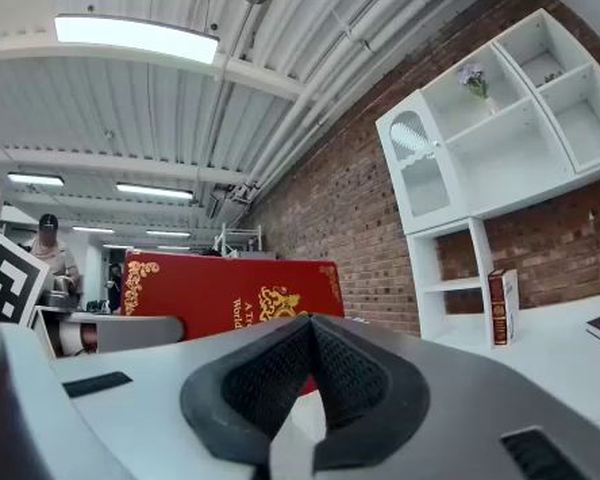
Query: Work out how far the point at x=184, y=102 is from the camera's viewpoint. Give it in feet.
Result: 5.6
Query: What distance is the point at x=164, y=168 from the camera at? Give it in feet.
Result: 8.7
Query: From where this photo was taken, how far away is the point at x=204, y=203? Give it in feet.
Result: 13.9
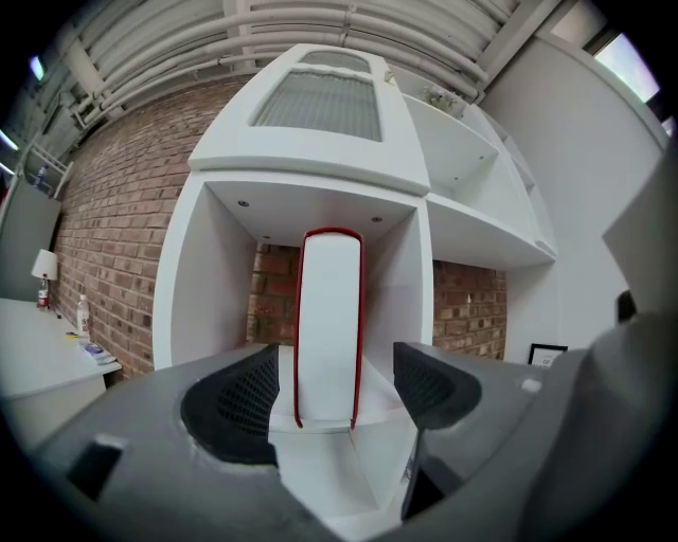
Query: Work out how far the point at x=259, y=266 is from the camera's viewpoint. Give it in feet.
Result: 1.4
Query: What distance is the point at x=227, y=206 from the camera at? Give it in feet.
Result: 0.6
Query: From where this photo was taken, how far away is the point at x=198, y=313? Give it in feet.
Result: 0.5
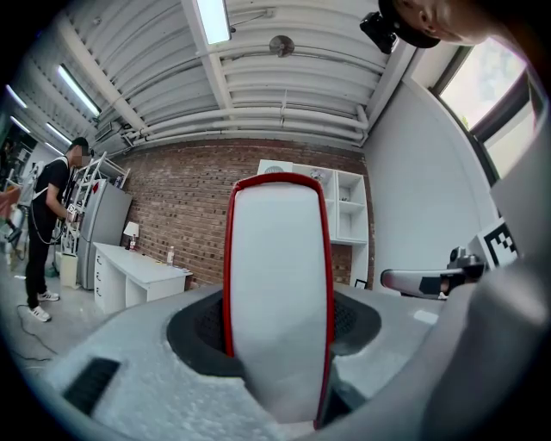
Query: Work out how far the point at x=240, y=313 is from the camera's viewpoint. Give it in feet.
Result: 0.2
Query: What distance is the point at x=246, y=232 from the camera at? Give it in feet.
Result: 0.3
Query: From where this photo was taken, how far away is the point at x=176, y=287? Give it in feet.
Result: 3.2
